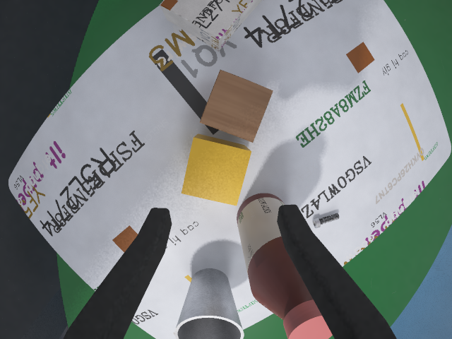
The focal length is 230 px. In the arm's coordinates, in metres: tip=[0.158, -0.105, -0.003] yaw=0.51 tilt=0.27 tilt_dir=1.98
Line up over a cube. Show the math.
Cube: at (216, 169)
Going straight down, the gripper lands at: (220, 177)
Offset right in the picture: about -0.003 m
Offset up in the picture: about 0.006 m
Picture right, in the arm's axes = (cos(yaw), sin(yaw)) = (cos(0.51), sin(0.51)) = (0.873, 0.488)
Picture up, in the arm's axes = (-sin(yaw), cos(yaw)) = (-0.488, 0.873)
Move = offset right * picture right + offset up * picture up = -0.003 * (0.873, 0.488) + 0.006 * (-0.488, 0.873) = (-0.006, 0.004) m
Goal = tip + move = (0.158, -0.105) + (-0.006, 0.004) = (0.152, -0.101) m
Length of the move = sqrt((-0.006)^2 + 0.004^2) = 0.007 m
Lined up to begin with (within 0.02 m)? 0.007 < 0.02, so yes
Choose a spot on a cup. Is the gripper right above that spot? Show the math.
Cup: at (209, 304)
Going straight down, the gripper lands at: (220, 177)
Offset right in the picture: about -0.015 m
Offset up in the picture: about -0.120 m
Picture right, in the arm's axes = (cos(yaw), sin(yaw)) = (cos(0.51), sin(0.51)) = (0.873, 0.488)
Picture up, in the arm's axes = (-sin(yaw), cos(yaw)) = (-0.488, 0.873)
Move = offset right * picture right + offset up * picture up = -0.015 * (0.873, 0.488) + (-0.120) * (-0.488, 0.873) = (0.045, -0.112) m
Goal = tip + move = (0.158, -0.105) + (0.045, -0.112) = (0.203, -0.217) m
Length of the move = sqrt(0.045^2 + (-0.112)^2) = 0.121 m
Lined up (within 0.02 m)? 0.121 >= 0.02, so no
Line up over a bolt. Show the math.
Bolt: at (325, 219)
Going straight down, the gripper lands at: (220, 177)
Offset right in the picture: about 0.122 m
Offset up in the picture: about -0.067 m
Picture right, in the arm's axes = (cos(yaw), sin(yaw)) = (cos(0.51), sin(0.51)) = (0.873, 0.488)
Picture up, in the arm's axes = (-sin(yaw), cos(yaw)) = (-0.488, 0.873)
Move = offset right * picture right + offset up * picture up = 0.122 * (0.873, 0.488) + (-0.067) * (-0.488, 0.873) = (0.139, 0.001) m
Goal = tip + move = (0.158, -0.105) + (0.139, 0.001) = (0.297, -0.104) m
Length of the move = sqrt(0.139^2 + 0.001^2) = 0.139 m
Lined up to begin with (within 0.02 m)? 0.139 >= 0.02, so no
